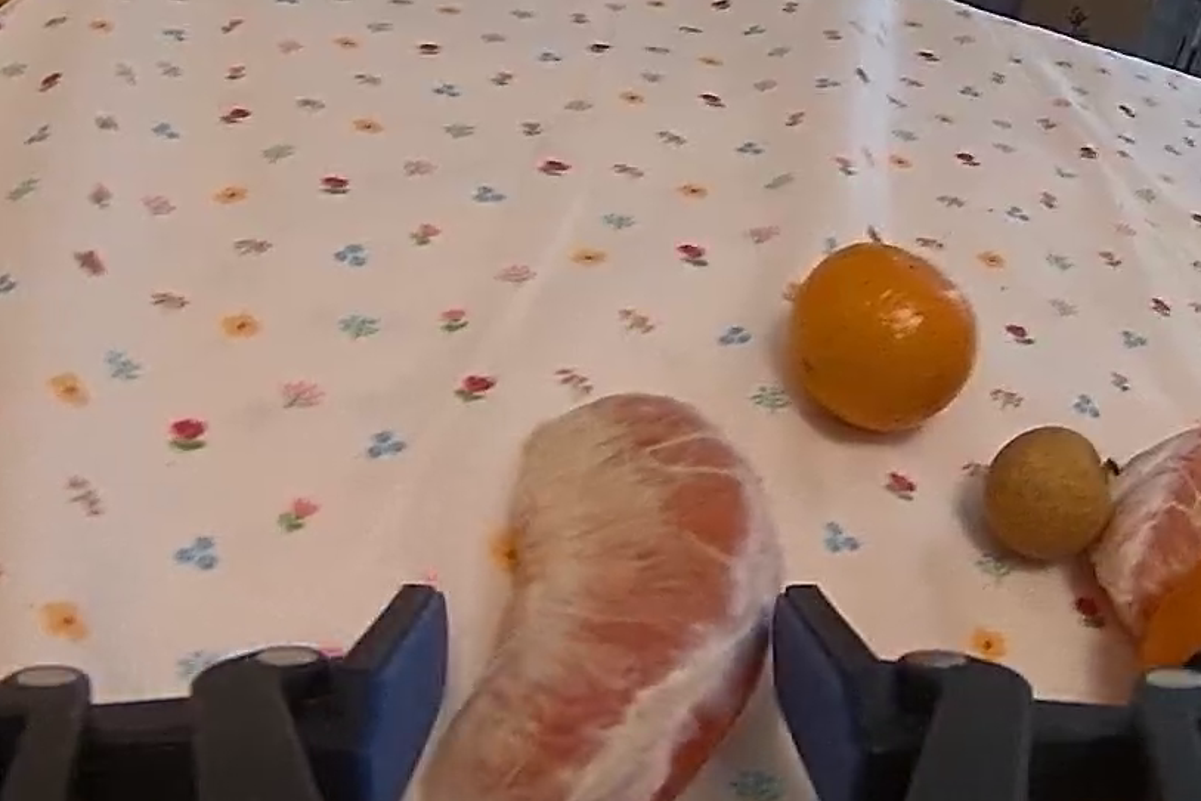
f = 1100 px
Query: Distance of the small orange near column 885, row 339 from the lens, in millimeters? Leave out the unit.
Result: 209
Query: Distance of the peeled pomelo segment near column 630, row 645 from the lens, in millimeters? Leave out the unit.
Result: 142
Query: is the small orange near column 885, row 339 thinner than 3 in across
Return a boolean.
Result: true
